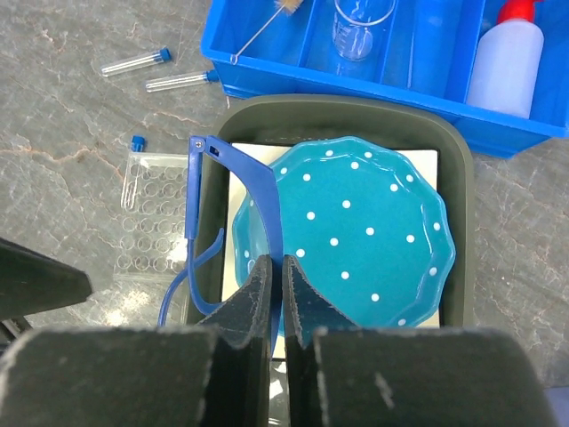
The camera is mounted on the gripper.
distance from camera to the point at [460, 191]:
32.5 centimetres
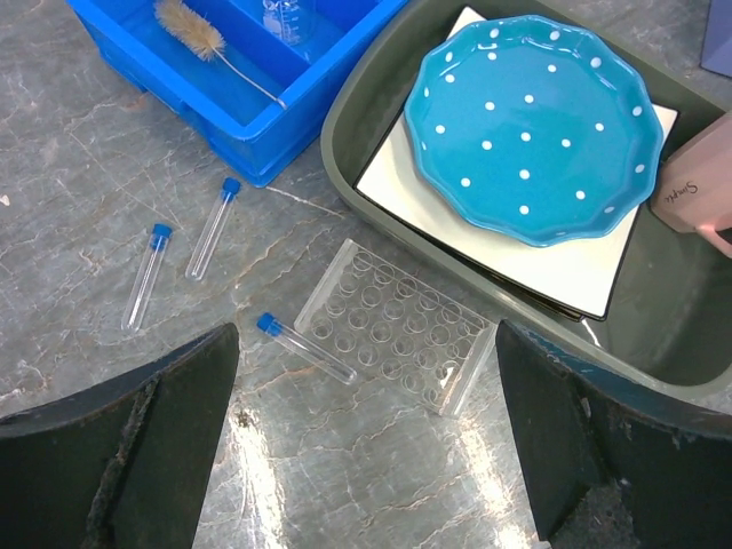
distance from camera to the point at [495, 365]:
35.6 centimetres
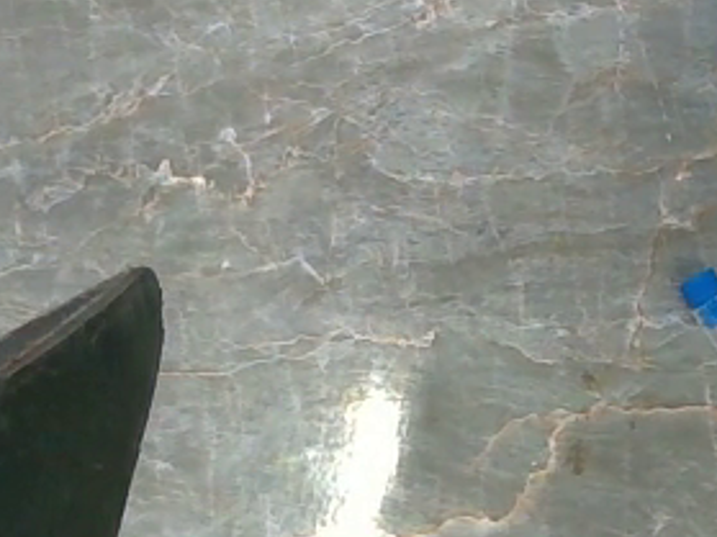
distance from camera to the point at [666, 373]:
32.3 centimetres
